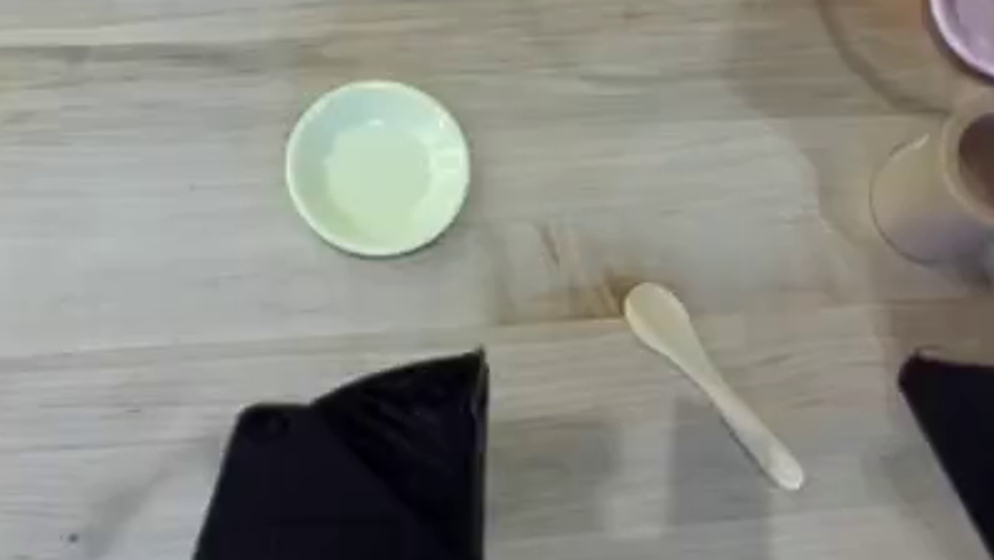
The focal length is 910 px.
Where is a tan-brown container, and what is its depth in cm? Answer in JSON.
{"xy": [975, 181], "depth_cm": 40.7}
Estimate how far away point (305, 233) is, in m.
0.40
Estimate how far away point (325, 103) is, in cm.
40.0
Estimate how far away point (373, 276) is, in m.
0.40
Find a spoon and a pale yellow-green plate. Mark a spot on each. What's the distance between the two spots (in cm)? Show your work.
Spoon: pixel (658, 316), depth ≈ 40.4 cm
Pale yellow-green plate: pixel (380, 161), depth ≈ 40.5 cm
Difference in the image plane ≈ 14.1 cm
Depth difference = 40.5 - 40.4 = 0.1 cm
Distance = sqrt(difference in the image plane^2 + depth difference^2) = sqrt(14.1^2 + 0.1^2) = 14.1 cm
